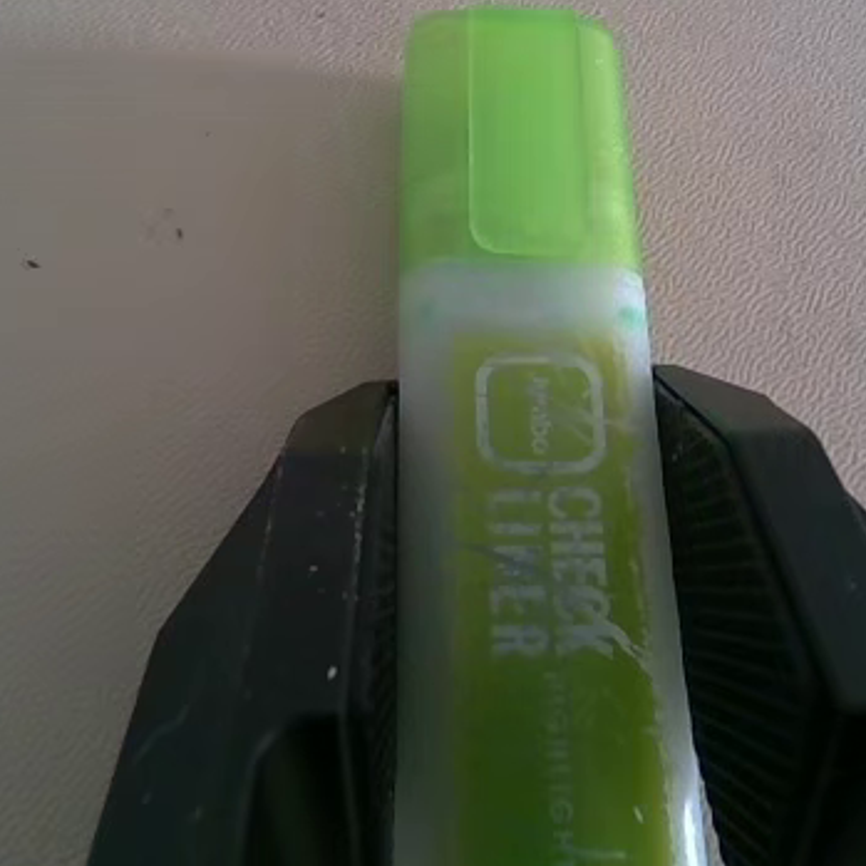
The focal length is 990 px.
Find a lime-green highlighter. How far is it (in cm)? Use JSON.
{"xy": [549, 787], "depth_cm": 7.1}
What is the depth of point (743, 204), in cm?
12.0
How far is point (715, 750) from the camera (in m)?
0.071
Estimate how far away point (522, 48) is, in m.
0.100
